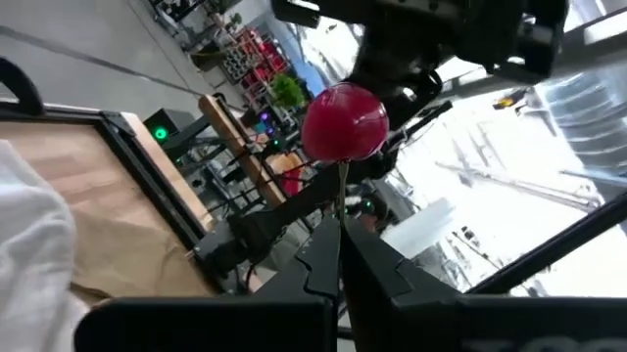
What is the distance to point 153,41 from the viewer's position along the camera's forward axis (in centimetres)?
470.2

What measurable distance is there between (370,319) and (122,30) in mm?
4958

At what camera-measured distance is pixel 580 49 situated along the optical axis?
1.287m

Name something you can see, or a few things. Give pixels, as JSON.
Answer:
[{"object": "dark-red berry", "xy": [344, 120]}]

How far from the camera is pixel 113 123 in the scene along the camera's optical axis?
65.1 centimetres

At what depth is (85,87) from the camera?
2484 millimetres

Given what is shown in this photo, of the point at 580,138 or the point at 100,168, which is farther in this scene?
the point at 580,138

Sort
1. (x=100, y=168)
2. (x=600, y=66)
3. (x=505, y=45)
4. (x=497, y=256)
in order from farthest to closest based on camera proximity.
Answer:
(x=497, y=256)
(x=600, y=66)
(x=100, y=168)
(x=505, y=45)

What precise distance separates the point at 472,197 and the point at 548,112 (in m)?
2.247

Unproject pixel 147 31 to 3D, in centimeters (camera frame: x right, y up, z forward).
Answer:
(-252.2, 221.1, 472.1)

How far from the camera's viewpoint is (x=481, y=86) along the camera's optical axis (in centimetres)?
258.5

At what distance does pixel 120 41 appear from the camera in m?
3.633

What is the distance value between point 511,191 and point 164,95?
4.461m

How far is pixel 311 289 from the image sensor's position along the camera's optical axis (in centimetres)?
6.0

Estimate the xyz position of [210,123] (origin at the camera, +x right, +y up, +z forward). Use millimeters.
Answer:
(-604, 317, 1817)

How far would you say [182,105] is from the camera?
4248 mm

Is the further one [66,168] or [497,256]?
[497,256]

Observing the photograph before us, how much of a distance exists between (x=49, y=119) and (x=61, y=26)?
3070mm
